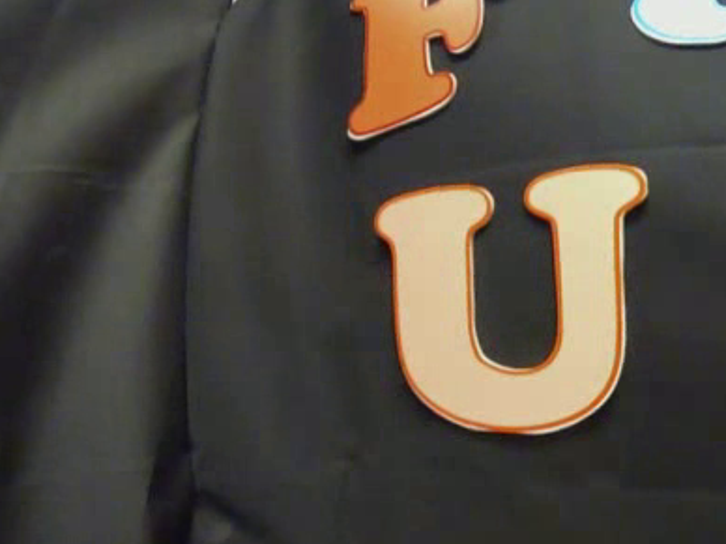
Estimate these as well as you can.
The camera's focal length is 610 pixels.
Q1. Camera distance of point (696, 217)? Roughly is fine.
A1. 519 millimeters

Q2. How far back from the lens is point (418, 397)? Roughly is fine.
A2. 658 millimeters

Q3. Quick one: depth of point (92, 255)? Roughly is fine.
A3. 688 millimeters

Q4. Point (247, 408) is how far from the camera? Roughly is fine.
A4. 718 millimeters

Q5. I'd like to know the distance between point (268, 434) and point (275, 449). Roughly is fine.
A5. 22 millimeters

Q6. What is the direct line distance between point (247, 408) and point (92, 255)? Roughly is fine.
A6. 293 millimeters

